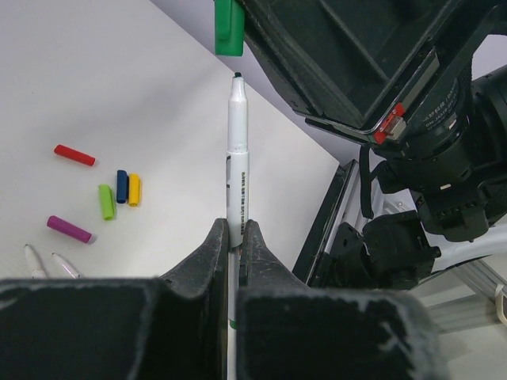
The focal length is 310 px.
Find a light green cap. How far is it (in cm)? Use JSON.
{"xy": [106, 200], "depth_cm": 34.8}
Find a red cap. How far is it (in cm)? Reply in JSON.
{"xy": [75, 155], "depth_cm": 35.7}
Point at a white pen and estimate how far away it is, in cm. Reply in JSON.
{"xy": [237, 150], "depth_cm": 12.8}
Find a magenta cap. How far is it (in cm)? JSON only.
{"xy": [69, 230], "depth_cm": 31.0}
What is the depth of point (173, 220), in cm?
38.7
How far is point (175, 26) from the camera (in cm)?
61.1
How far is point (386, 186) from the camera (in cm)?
25.9
